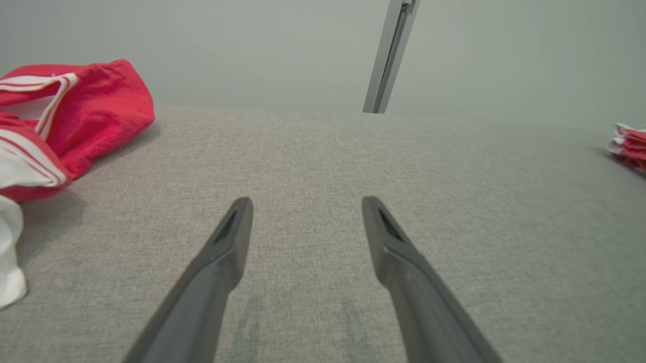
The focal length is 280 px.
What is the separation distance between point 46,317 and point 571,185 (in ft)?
1.37

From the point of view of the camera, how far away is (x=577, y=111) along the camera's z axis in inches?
32.76

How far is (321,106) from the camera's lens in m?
0.67

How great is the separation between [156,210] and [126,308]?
0.07 m

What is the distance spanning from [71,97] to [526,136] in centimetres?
51.4

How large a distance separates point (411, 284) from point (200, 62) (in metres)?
0.63

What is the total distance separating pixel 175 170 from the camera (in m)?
0.21

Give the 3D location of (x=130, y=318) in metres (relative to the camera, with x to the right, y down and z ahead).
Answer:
(-0.090, 0.064, 0.121)

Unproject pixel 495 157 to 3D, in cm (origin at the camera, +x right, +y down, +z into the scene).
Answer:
(19.1, -2.7, 30.9)

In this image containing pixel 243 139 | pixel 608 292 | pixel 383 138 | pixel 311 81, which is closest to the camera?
pixel 608 292

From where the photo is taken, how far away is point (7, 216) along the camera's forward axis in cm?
12.3

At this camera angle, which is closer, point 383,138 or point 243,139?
point 243,139

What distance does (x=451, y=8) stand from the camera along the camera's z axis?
0.61 meters

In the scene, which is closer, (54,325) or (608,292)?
(54,325)

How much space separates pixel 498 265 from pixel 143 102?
0.31 metres

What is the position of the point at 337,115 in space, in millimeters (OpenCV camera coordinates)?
(18, -86, 359)

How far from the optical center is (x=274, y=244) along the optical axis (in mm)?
165

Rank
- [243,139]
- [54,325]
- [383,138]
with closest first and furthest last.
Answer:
1. [54,325]
2. [243,139]
3. [383,138]

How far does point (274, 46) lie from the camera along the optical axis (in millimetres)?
573

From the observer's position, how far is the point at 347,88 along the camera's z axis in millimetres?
664

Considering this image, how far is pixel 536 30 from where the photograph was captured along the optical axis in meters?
0.66

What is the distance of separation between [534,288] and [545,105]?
86.8cm
